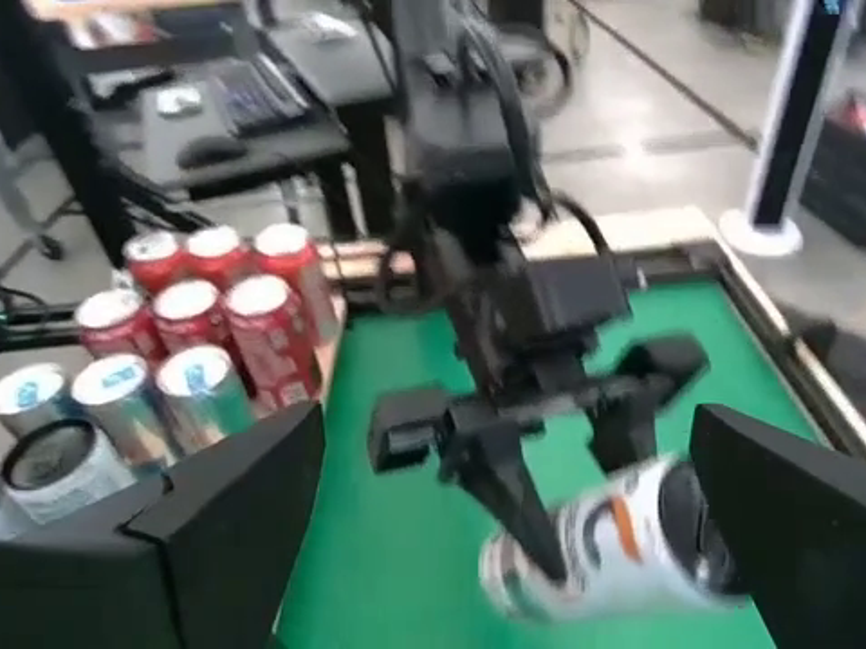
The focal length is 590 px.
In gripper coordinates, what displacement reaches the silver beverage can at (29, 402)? Left 0.319 m, down 0.142 m, forward 0.274 m.
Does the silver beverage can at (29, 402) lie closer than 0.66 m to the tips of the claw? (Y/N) Y.
